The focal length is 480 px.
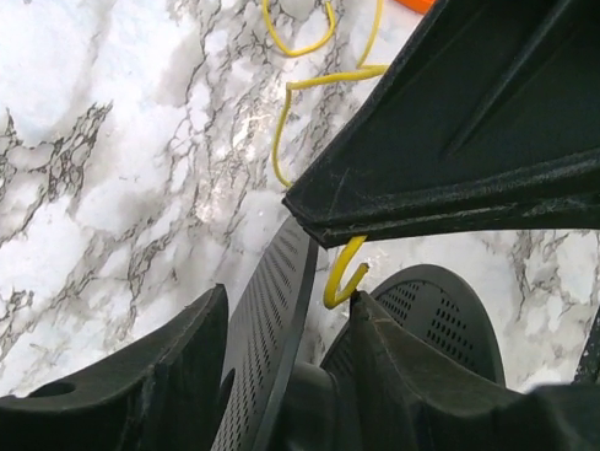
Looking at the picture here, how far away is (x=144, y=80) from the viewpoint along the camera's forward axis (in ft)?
1.029

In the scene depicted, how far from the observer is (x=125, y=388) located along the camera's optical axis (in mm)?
75

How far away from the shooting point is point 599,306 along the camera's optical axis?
1.201ft

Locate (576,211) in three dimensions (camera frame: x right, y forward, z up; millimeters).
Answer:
(60, 103, 3)

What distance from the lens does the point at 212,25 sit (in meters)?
0.332

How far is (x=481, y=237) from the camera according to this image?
0.351 m

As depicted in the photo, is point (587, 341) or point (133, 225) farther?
point (587, 341)

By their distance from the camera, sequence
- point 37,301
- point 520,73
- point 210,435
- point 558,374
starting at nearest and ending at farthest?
1. point 520,73
2. point 210,435
3. point 37,301
4. point 558,374

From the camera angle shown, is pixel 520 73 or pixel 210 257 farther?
pixel 210 257

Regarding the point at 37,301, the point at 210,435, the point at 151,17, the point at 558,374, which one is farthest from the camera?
the point at 558,374

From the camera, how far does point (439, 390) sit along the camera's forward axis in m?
0.074

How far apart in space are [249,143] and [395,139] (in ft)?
0.727

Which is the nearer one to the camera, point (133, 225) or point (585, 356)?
point (133, 225)

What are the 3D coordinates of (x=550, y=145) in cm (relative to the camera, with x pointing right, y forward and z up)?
(5.2, 9.8, 1.6)

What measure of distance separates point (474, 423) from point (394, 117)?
0.271ft

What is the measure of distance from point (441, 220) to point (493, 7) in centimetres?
5.2

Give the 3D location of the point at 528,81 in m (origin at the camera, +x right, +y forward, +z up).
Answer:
(0.050, 0.104, 0.031)

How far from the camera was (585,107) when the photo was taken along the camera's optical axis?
98 mm

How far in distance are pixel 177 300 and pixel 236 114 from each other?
5.01 inches

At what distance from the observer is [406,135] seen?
0.361ft

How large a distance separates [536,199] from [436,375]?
44 millimetres

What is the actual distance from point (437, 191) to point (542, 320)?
0.988ft

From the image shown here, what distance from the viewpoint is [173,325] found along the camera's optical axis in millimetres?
114
